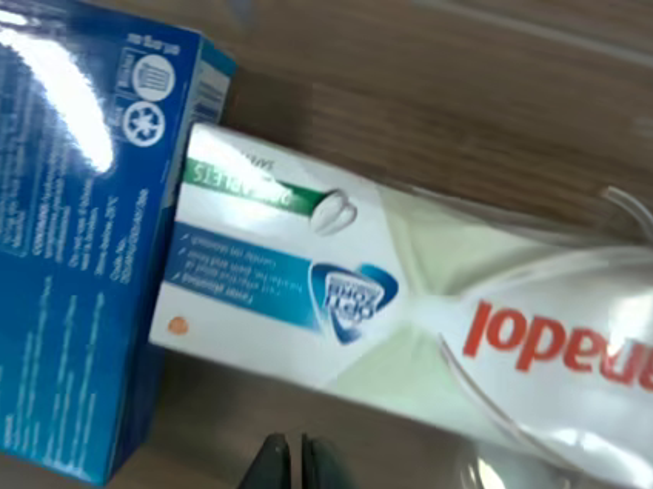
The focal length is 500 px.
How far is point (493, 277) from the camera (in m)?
0.098
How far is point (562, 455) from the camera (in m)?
0.103
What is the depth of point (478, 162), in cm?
12.7
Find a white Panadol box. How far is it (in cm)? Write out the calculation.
Pixel: (550, 340)
Opposite edges: (427, 421), (482, 219)
Span in the image = √((482 - 427)² + (421 - 219)²) = 209 px
Physical span ≈ 4.4 cm
Depth = focal length × physical span / span in the image = 500 × 4.4 / 209 = 10.5 cm
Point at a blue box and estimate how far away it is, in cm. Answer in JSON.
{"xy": [26, 102], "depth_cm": 10.4}
